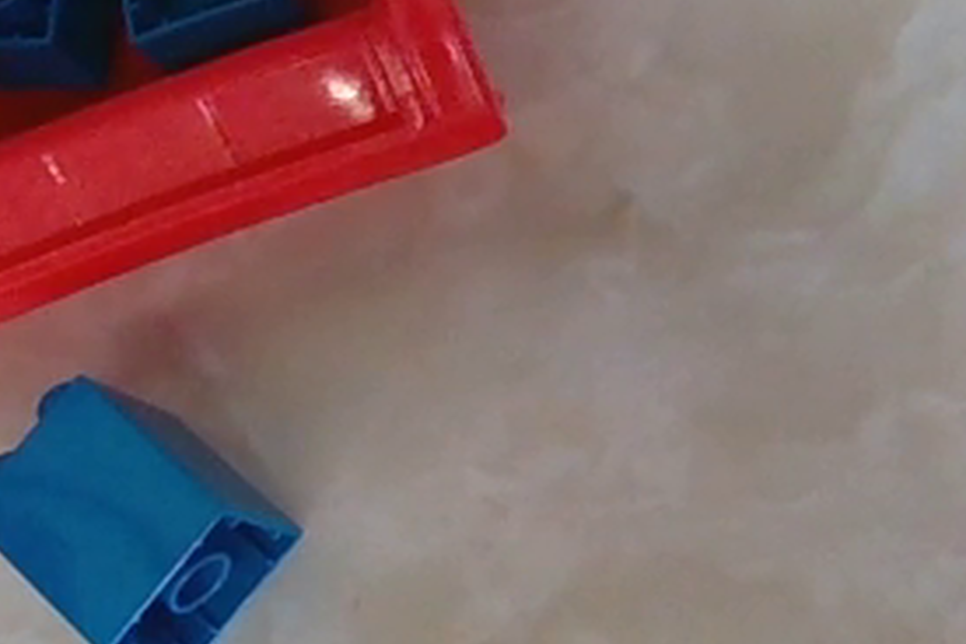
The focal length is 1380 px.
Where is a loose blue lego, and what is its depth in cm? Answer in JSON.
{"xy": [134, 523], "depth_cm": 22.9}
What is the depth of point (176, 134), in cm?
23.3
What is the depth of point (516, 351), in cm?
25.7
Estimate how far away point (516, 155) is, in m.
0.266
